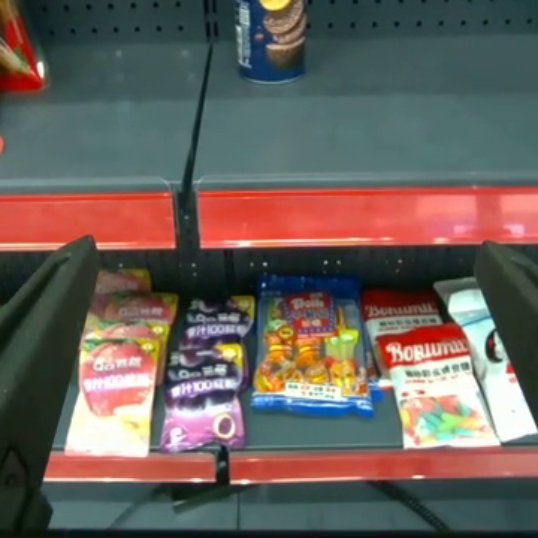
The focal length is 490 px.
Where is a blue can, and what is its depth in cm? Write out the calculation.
Location: (262, 53)
Endpoints: (238, 41), (304, 41)
Apparent size = 304 - 238 = 66 px
Actual size ≈ 6.0 cm
Depth = focal length × actual size / apparent size = 490 × 6.0 / 66 = 44.5 cm
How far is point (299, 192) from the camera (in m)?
0.334
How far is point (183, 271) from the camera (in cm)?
78.5
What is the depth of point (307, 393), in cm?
64.6
